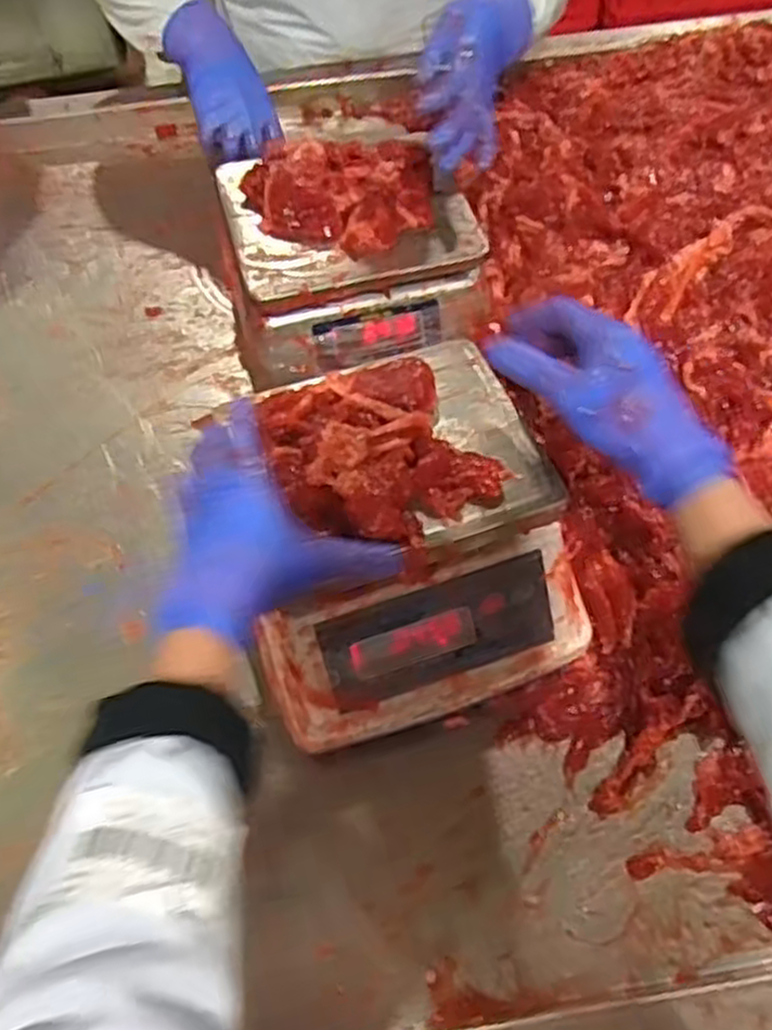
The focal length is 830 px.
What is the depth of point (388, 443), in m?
0.521
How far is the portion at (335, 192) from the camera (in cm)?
75.0
